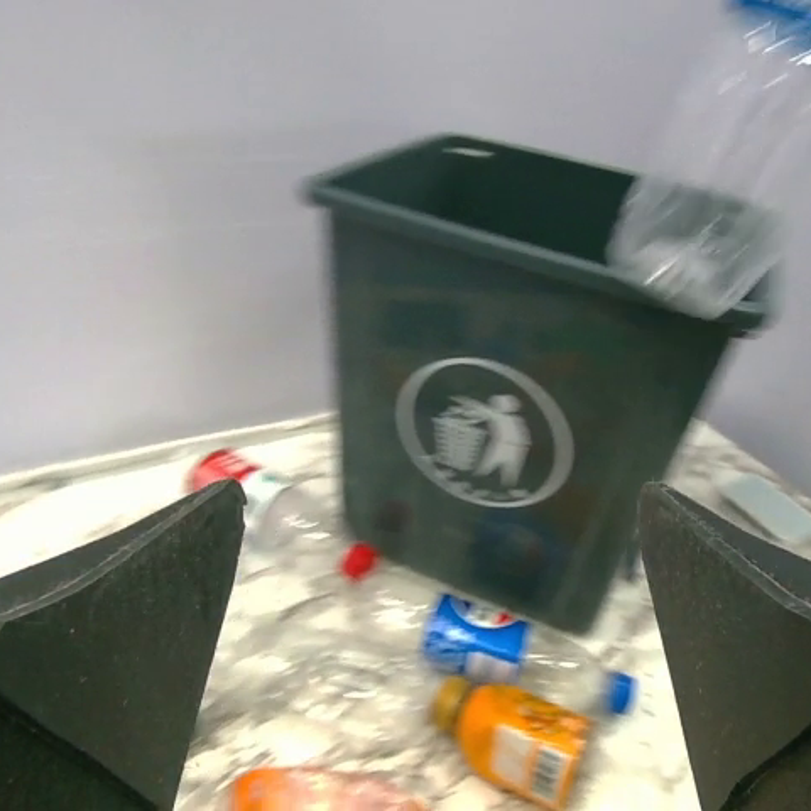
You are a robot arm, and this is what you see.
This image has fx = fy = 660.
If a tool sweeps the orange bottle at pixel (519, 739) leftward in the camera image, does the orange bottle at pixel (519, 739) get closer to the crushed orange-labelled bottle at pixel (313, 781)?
yes
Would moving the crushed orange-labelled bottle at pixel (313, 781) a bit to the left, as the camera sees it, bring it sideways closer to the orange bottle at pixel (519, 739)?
no
